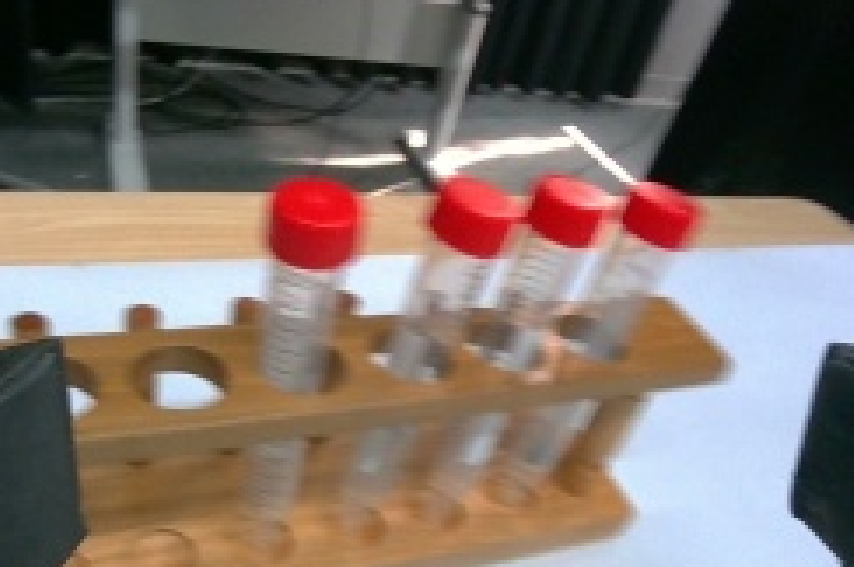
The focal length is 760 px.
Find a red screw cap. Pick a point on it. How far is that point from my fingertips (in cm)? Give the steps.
Where the fingertips would meet: pixel (434, 388), depth: about 11.2 cm
Red screw cap: pixel (316, 204), depth: about 16.1 cm
Forward = object depth - fingertip depth = 16.1 - 11.2 = 4.9 cm
Right of the fingertips: about -2.0 cm
Down from the fingertips: about -3.6 cm
Distance = sqrt(forward^2 + right^2 + down^2) = sqrt(4.9^2 + (-2.0)^2 + (-3.6)^2) = 6.4 cm
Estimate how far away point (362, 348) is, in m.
0.198
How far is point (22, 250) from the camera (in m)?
0.368
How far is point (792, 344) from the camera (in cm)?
41.5
